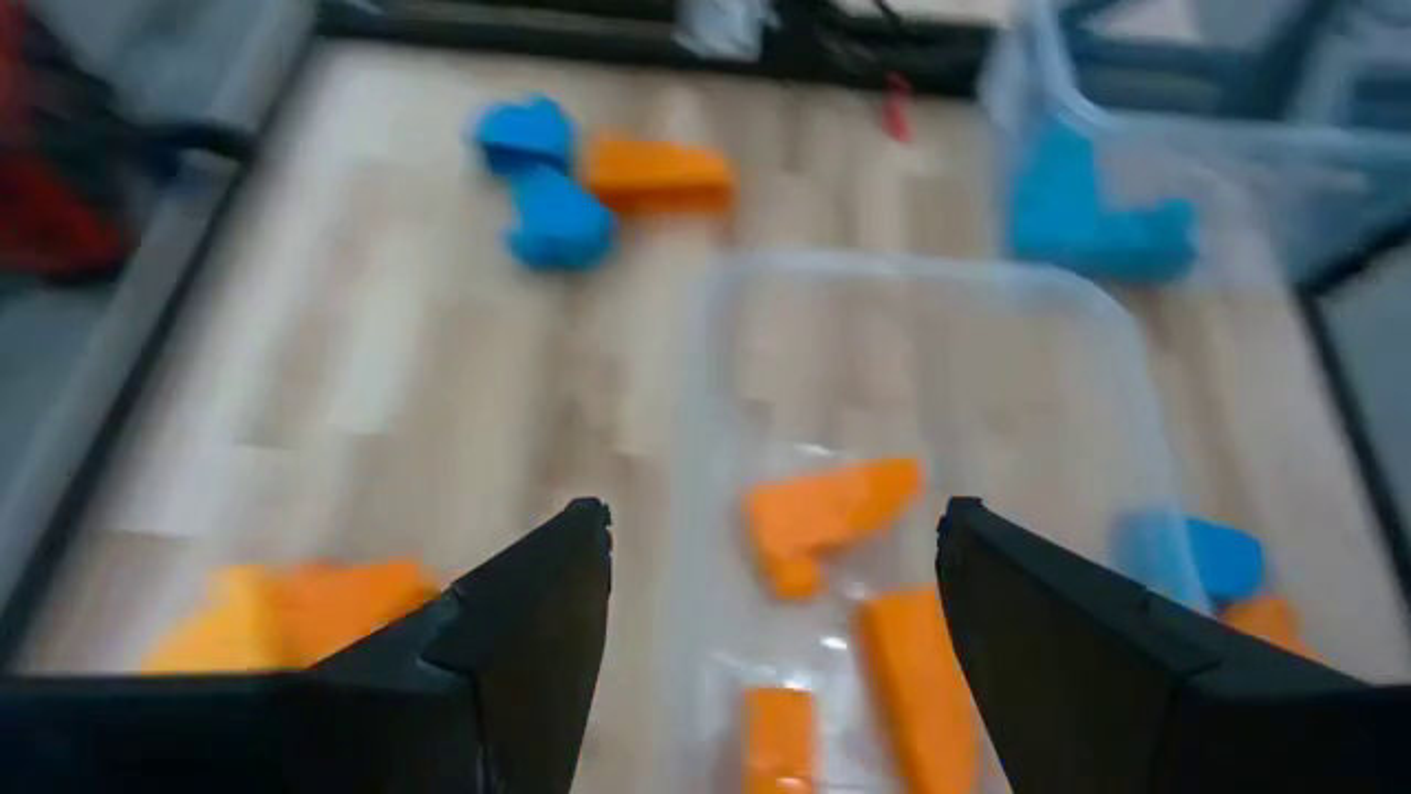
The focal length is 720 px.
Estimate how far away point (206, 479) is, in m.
0.392
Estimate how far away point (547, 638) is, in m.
0.074
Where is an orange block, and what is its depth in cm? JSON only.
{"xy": [777, 706], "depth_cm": 34.3}
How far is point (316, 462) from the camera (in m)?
0.401
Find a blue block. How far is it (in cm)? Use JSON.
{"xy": [521, 131], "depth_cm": 48.1}
